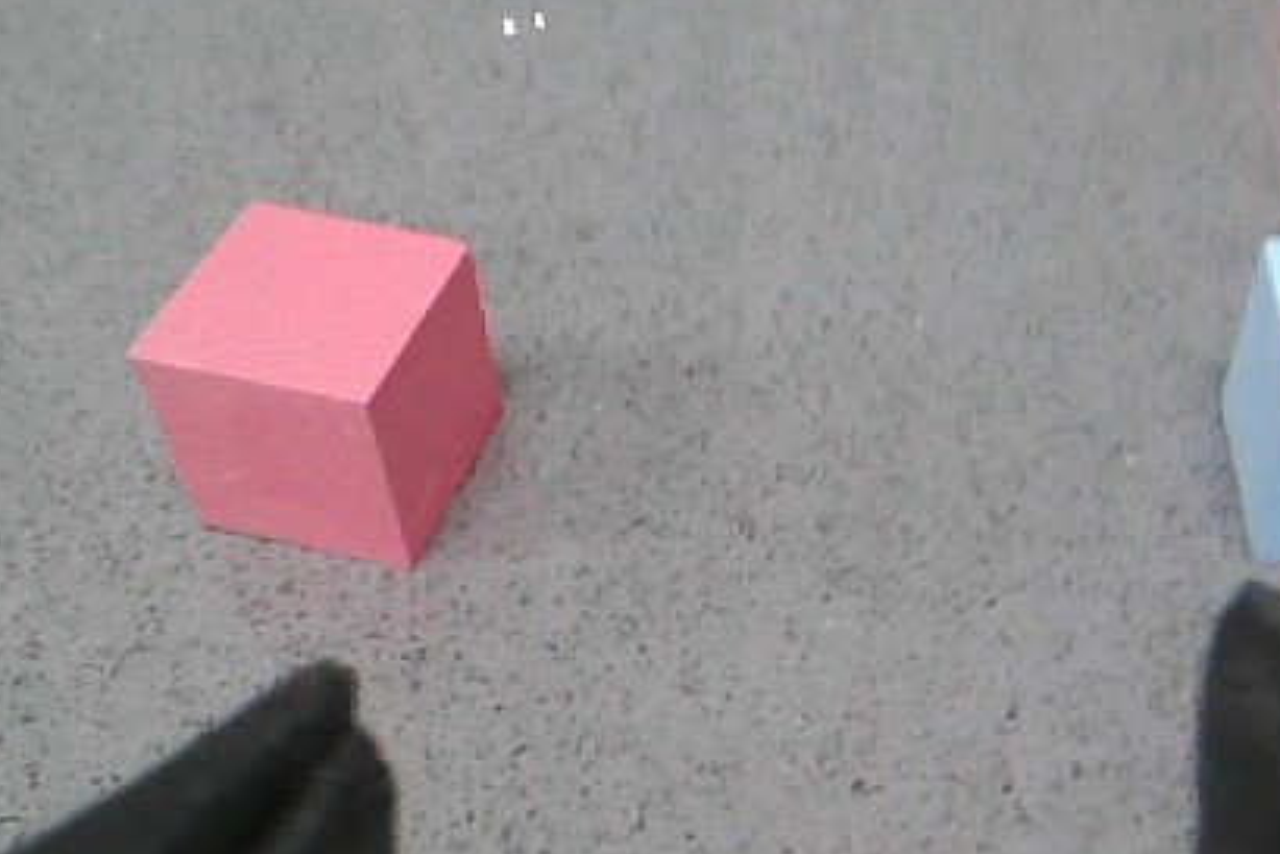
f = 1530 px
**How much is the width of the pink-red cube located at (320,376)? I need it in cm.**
9.4 centimeters

